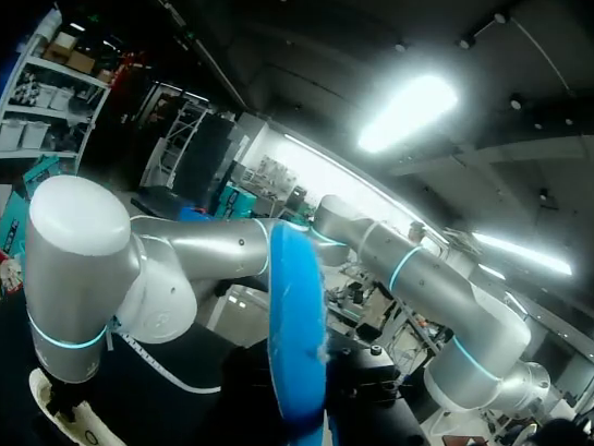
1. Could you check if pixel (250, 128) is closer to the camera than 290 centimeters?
Nope
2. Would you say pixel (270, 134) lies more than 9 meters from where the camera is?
Nope
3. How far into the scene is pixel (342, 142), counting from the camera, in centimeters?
383.2 centimeters
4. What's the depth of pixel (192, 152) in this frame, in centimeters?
165.1 centimeters
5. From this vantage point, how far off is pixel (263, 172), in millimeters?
3889 millimeters
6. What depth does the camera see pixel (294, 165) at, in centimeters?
392.8 centimeters
